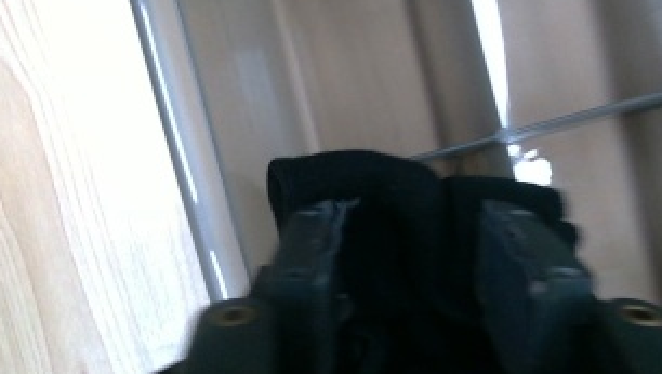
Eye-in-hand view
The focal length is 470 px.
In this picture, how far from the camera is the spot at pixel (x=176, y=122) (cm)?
17.4 centimeters
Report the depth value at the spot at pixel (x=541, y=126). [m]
0.154 meters
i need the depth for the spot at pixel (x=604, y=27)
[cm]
15.0 centimeters
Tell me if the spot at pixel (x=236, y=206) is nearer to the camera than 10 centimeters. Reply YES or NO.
NO
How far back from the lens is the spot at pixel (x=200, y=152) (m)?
0.172 meters
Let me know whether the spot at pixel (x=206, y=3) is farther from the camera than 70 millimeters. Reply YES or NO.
YES
